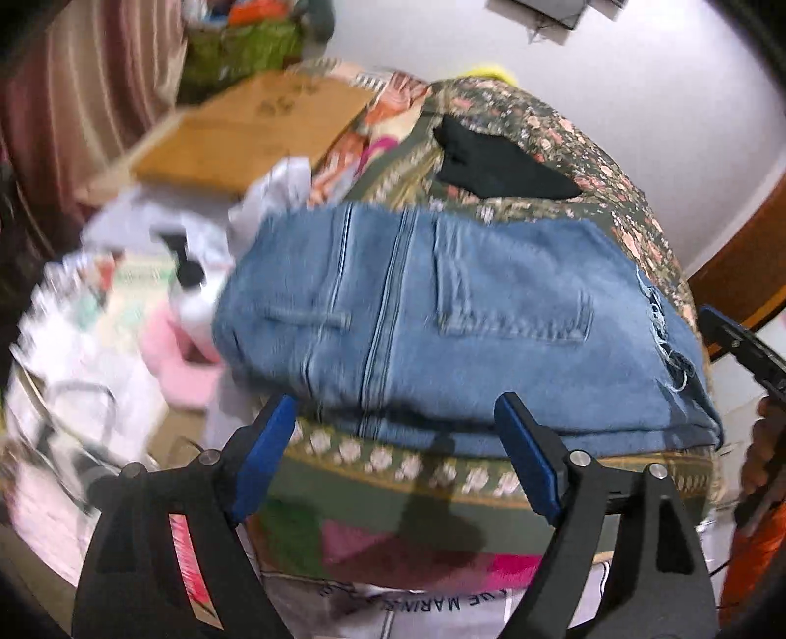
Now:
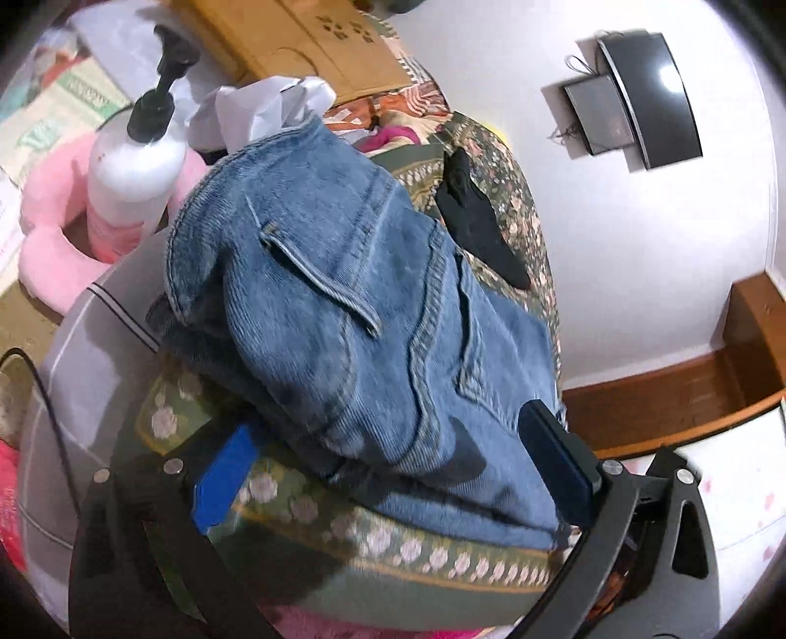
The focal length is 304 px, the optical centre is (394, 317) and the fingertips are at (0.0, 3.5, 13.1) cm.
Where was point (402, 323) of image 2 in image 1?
[373, 309]
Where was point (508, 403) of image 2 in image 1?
[534, 316]
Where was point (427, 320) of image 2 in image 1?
[391, 297]
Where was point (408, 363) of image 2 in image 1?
[373, 335]
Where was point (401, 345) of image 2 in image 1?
[369, 326]
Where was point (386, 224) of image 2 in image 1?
[358, 242]
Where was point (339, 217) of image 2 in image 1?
[314, 266]
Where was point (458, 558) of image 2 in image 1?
[469, 473]
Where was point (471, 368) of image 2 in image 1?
[449, 311]
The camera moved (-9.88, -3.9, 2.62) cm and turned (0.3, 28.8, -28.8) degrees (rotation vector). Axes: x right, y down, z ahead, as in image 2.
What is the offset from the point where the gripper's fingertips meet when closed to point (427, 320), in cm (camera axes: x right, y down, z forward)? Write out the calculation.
Same point in image 1: (391, 297)
Lens distortion: small
Corrected for the turn = (391, 297) rotated by (-0.3, -28.8, 28.8) degrees = (243, 255)
Shift in x = 243 - 427 = -184 px
Pixels from centre = 243 - 394 = -151 px
Depth = (focal length * move right - pixels from centre * move ahead) / shift = (304 * (-9.88) - (-151) * 2.62) / (-184) = (-3003.52 - (-395.62)) / (-184) = -2607.9 / (-184) = 14.2 cm
Right of the camera = (x - centre x) * depth / focal length = (427 - 394) * 14.2 / 304 = 1.5 cm
Down from the camera = (y - centre y) * depth / focal length = (320 - 317) * 14.2 / 304 = 0.1 cm
From the fingertips = (right, down, depth) - fingertips = (1.5, 0.1, 14.2) - (0.0, 3.5, 13.1) = (1.5, -3.4, 1.1) cm
Between the fingers? no
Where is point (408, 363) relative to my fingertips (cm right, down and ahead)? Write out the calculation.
Same point in image 1: (373, 335)
Lens distortion: small
Corrected for the turn = (373, 335) rotated by (-0.3, -28.8, 28.8) degrees = (198, 282)
Shift in x = 198 - 408 = -210 px
Pixels from centre = 198 - 394 = -196 px
Depth = (focal length * move right - pixels from centre * move ahead) / shift = (304 * (-9.88) - (-196) * 2.62) / (-210) = (-3003.52 - (-513.52)) / (-210) = -2490 / (-210) = 11.9 cm
Right of the camera = (x - centre x) * depth / focal length = (408 - 394) * 11.9 / 304 = 0.5 cm
Down from the camera = (y - centre y) * depth / focal length = (363 - 317) * 11.9 / 304 = 1.8 cm
From the fingertips = (right, down, depth) - fingertips = (0.5, 1.8, 11.9) - (0.0, 3.5, 13.1) = (0.5, -1.7, -1.2) cm
Between the fingers? no
